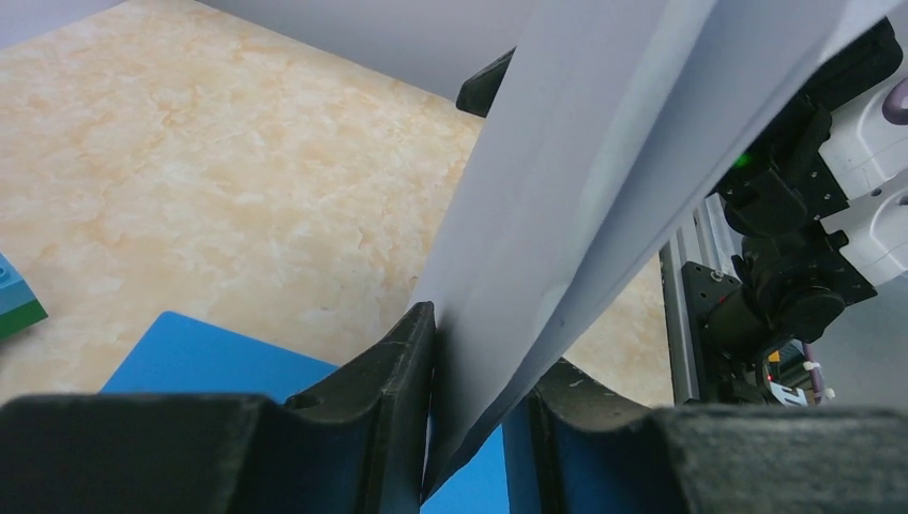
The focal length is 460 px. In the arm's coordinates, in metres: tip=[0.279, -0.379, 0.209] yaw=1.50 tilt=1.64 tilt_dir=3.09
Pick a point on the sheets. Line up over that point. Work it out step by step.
Sheets: at (600, 161)
Going straight down, the gripper lands at: (461, 317)
Offset right in the picture ~ 0.002 m
Offset up in the picture ~ -0.029 m, after correcting for the viewing angle (in raw pixels, the point is above the landing spot)
Picture right, in the arm's axes = (cos(yaw), sin(yaw)) = (cos(1.50), sin(1.50)) = (0.071, 0.997)
Picture up, in the arm's axes = (-sin(yaw), cos(yaw)) = (-0.997, 0.071)
Move = offset right * picture right + offset up * picture up = 0.002 * (0.071, 0.997) + (-0.029) * (-0.997, 0.071) = (0.029, 0.000) m
New position = tip + move = (0.279, -0.379) + (0.029, 0.000) = (0.308, -0.379) m
Distance to move = sqrt(0.029**2 + 0.000**2) = 0.029 m
Already lined up (within 0.02 m)? 0.029 >= 0.02, so no
